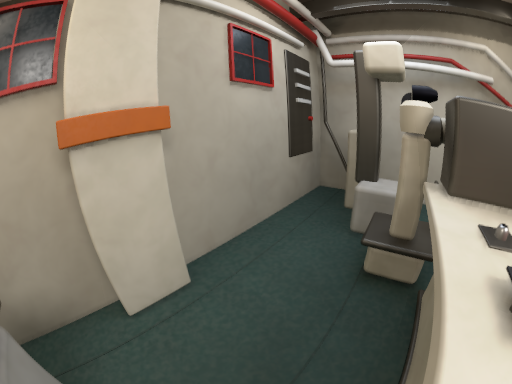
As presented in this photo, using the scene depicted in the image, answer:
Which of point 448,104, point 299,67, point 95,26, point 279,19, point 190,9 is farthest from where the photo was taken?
point 299,67

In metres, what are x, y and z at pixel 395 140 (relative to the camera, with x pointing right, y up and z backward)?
(2.228, 0.822, -2.757)

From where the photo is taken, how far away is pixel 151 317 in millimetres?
1168

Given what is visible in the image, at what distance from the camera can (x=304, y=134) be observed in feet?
10.042

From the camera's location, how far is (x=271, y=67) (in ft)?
7.191

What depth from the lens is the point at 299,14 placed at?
2.259m

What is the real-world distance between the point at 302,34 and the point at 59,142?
10.659ft

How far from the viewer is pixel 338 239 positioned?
6.763ft

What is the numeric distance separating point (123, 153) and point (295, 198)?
8.540 ft

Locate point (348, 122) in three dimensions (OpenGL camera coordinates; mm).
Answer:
(1578, 1186, -3197)

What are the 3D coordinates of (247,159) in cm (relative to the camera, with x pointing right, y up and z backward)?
(-9.1, 34.8, -221.9)

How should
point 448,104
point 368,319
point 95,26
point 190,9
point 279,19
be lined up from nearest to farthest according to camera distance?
point 95,26 < point 448,104 < point 368,319 < point 190,9 < point 279,19

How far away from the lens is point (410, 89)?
7.651 feet

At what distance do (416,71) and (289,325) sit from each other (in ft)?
12.004

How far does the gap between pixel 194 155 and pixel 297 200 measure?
196.5 cm

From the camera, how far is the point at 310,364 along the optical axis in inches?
33.09

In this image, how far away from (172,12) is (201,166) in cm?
141.1

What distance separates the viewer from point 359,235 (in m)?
2.085

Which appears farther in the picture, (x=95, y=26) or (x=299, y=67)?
(x=299, y=67)

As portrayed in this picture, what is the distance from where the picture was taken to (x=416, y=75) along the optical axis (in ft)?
7.162

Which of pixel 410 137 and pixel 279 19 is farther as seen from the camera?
pixel 279 19

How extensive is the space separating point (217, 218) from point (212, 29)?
1.854m
